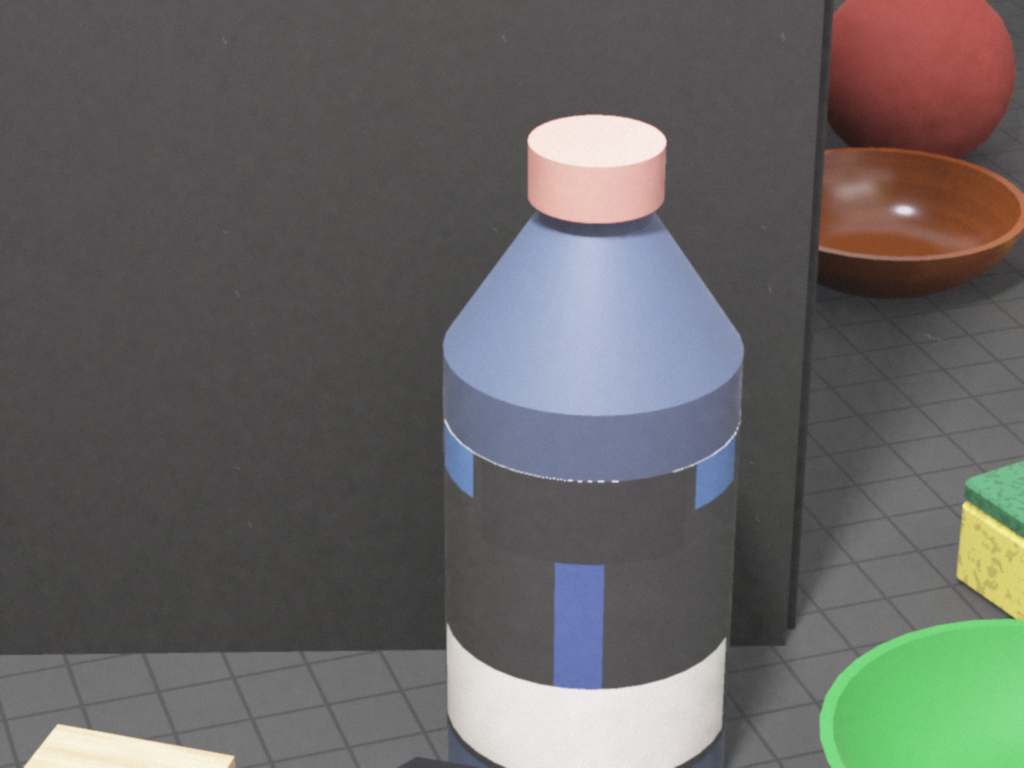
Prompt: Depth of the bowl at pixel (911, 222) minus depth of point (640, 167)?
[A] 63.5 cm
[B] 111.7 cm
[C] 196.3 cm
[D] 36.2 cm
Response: D

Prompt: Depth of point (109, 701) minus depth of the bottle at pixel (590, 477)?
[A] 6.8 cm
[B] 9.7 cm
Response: B

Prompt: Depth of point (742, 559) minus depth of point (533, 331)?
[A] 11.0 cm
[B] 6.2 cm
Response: A

